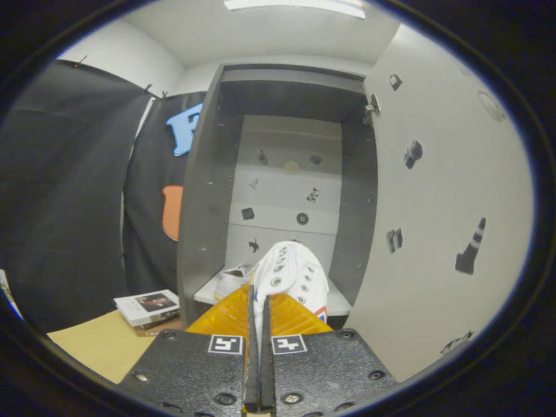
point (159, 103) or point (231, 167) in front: point (231, 167)
